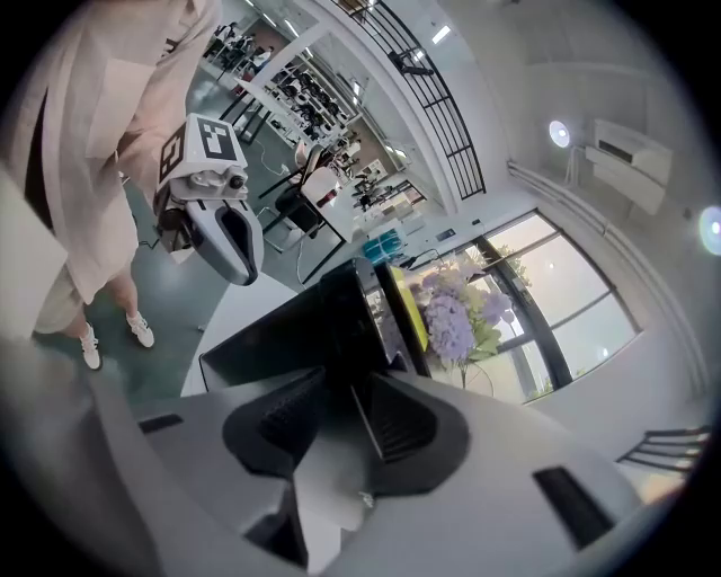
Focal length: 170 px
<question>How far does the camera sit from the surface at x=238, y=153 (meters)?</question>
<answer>About 0.164 m from the camera.</answer>
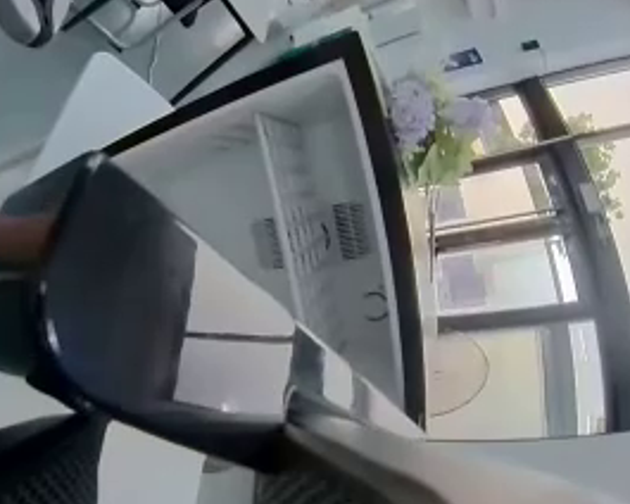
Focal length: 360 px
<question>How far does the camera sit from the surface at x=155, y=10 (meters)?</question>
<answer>About 1.894 m from the camera.</answer>
